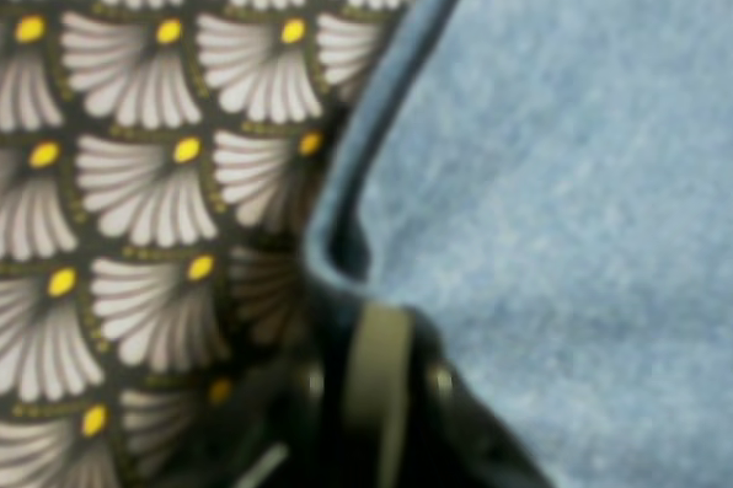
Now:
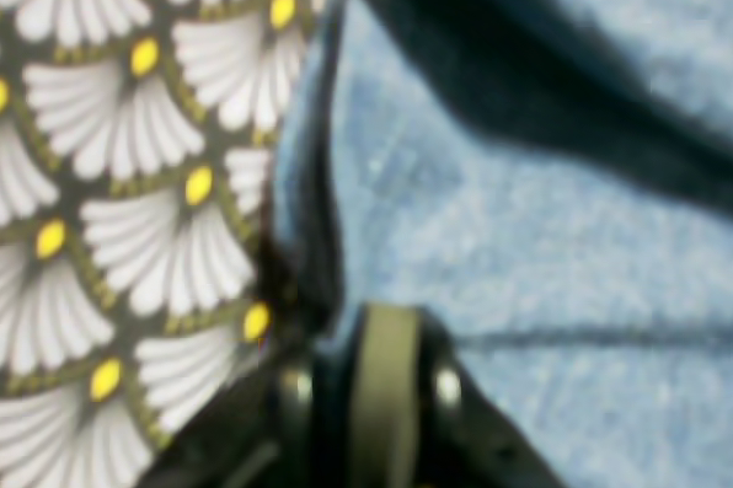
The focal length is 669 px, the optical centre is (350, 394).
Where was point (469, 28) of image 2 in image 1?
out of view
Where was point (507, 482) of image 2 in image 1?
on the gripper
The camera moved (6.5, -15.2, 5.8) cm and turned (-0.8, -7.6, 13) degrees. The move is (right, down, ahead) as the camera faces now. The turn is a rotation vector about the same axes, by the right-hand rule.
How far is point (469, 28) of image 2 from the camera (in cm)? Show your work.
Same point in image 1: out of view, so can't triangulate
Estimated depth ≈ 12.3 cm
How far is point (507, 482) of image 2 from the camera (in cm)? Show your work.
Same point in image 1: it moves with the camera, so can't triangulate
Estimated depth ≈ 7.8 cm
